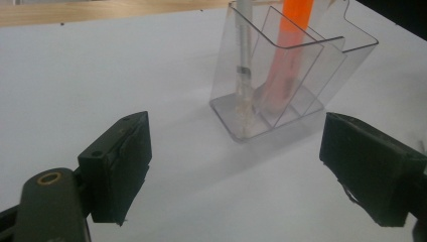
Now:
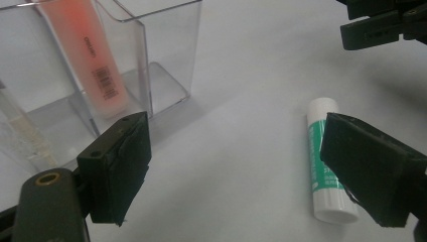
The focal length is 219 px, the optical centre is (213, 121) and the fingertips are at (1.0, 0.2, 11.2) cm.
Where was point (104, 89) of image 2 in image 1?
[285, 92]
